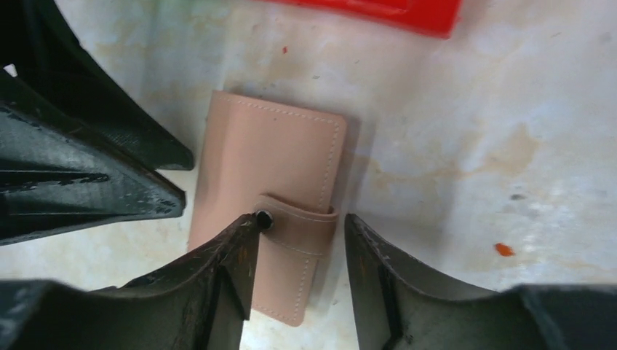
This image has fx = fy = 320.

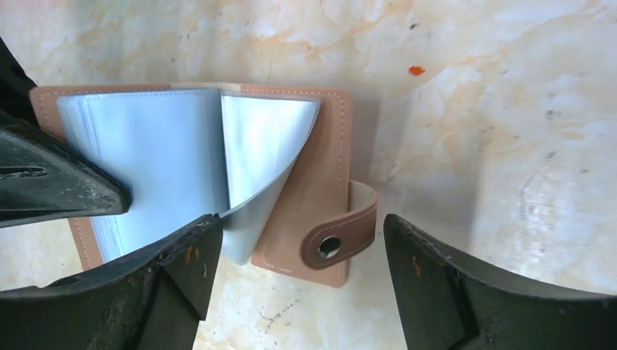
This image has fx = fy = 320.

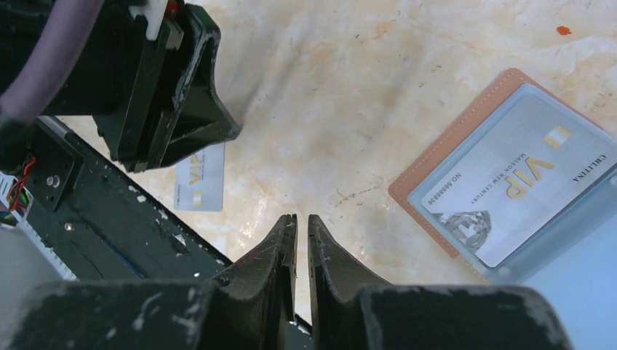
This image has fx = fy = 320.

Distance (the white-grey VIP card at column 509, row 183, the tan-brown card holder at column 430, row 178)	42 millimetres.
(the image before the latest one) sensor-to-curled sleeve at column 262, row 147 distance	153 millimetres.
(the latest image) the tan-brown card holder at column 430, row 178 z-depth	195 millimetres.
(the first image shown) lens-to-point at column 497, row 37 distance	120 millimetres.
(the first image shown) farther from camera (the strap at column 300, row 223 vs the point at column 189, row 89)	The point at column 189, row 89.
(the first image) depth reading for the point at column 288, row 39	156 millimetres.
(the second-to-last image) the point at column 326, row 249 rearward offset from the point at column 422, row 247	25 millimetres.
